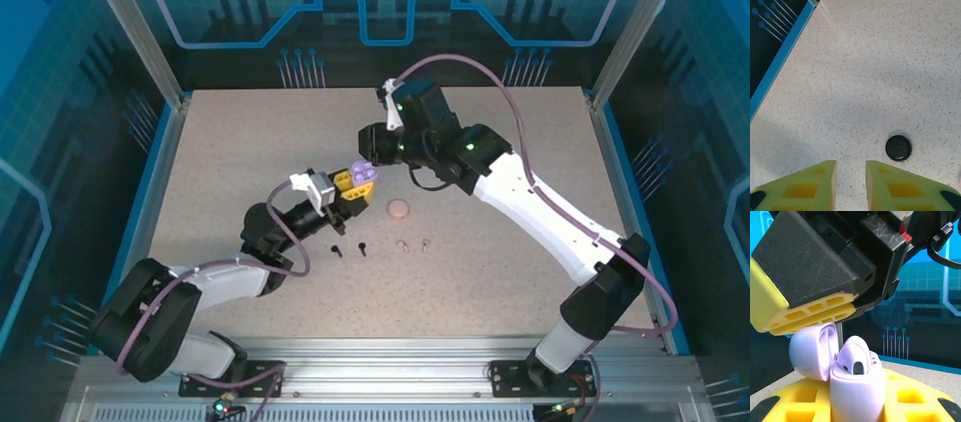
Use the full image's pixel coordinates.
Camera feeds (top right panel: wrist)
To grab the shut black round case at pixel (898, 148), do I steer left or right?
right
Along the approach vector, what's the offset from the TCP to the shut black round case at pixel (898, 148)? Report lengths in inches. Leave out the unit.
8.7
